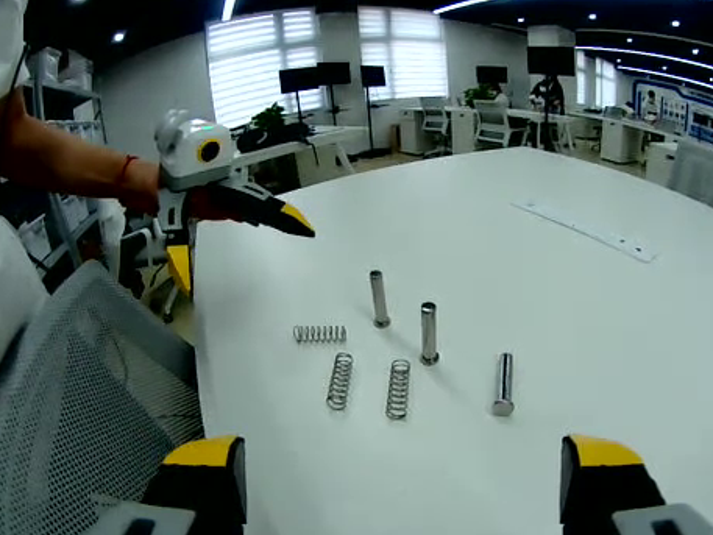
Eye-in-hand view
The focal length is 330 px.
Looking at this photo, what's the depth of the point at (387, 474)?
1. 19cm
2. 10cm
1
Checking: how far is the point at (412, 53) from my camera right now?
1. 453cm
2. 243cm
1
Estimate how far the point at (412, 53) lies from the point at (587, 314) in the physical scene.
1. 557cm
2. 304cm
1
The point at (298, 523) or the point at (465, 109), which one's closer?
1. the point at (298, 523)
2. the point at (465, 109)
1
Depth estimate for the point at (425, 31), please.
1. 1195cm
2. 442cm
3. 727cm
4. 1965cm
2
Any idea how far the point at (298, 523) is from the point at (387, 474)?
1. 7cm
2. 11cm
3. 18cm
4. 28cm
1
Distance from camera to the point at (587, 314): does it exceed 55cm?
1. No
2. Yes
1
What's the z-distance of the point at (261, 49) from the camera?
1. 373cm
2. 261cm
1
